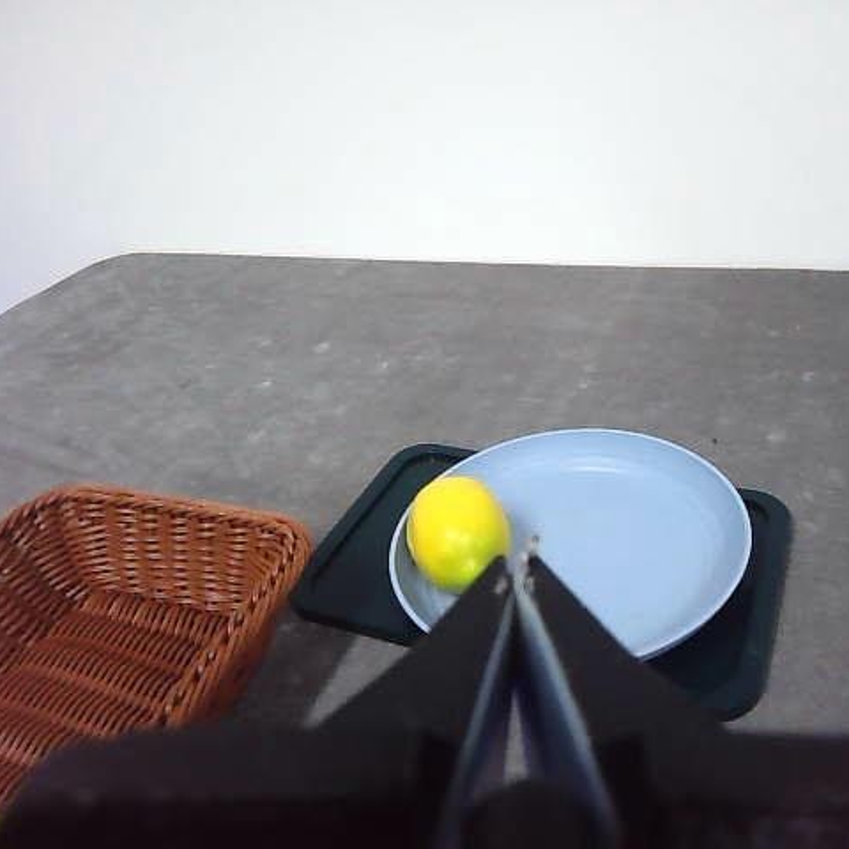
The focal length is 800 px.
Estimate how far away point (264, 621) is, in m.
0.379
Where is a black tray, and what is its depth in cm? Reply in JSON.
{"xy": [720, 664], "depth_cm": 38.9}
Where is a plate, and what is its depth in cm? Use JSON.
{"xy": [641, 526], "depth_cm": 46.8}
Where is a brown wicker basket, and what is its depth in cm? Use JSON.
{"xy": [110, 611], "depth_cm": 46.2}
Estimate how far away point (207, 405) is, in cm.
66.9
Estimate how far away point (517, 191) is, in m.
0.804
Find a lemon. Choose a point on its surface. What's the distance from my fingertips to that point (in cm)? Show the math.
Where the fingertips would meet: at (522, 613), depth ≈ 12.3 cm
Lemon: at (457, 520), depth ≈ 42.0 cm
Ahead = object depth - fingertip depth = 42.0 - 12.3 = 29.7 cm
Right of the fingertips ≈ -3.2 cm
Down from the fingertips ≈ 2.3 cm
Straight-line distance = √(ahead² + right² + down²) = √(29.7² + (-3.2)² + 2.3²) = 30.0 cm
